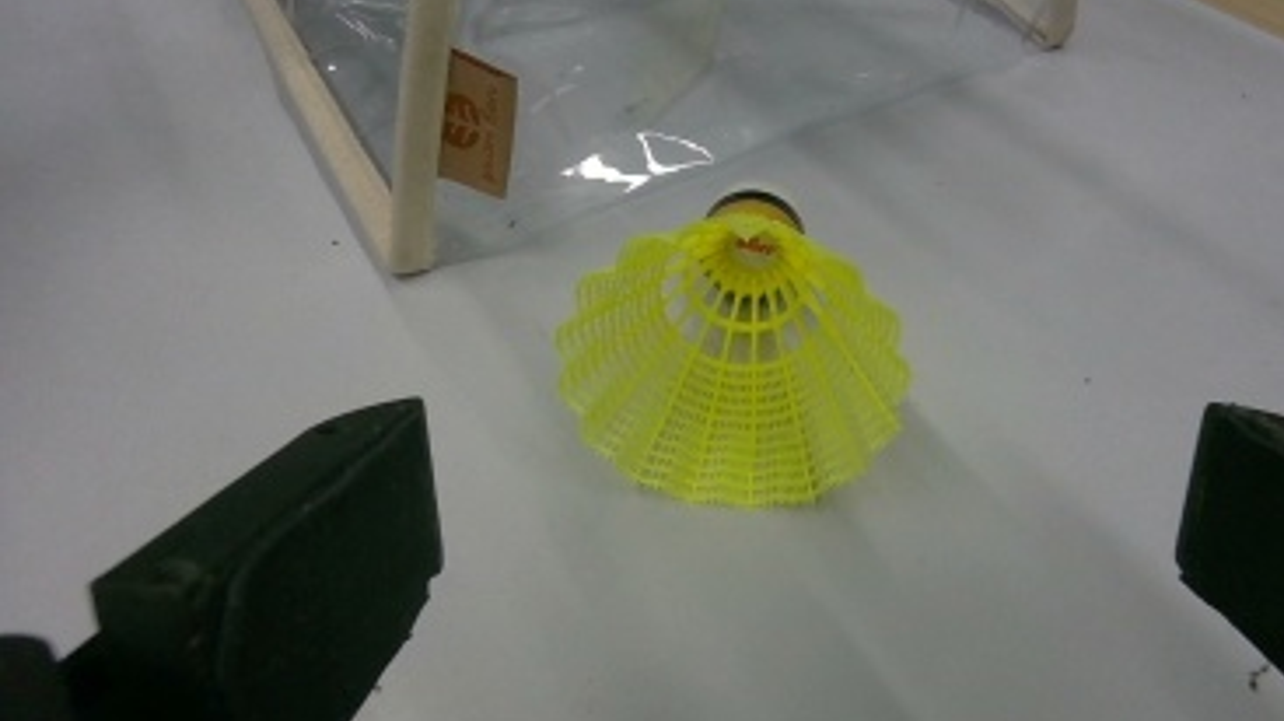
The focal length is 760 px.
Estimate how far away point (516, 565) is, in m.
0.15
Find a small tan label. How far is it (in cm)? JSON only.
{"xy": [477, 124], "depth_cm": 18.0}
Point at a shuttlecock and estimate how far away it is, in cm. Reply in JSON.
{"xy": [736, 362], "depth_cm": 17.7}
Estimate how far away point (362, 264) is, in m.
0.20
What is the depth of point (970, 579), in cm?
14.9
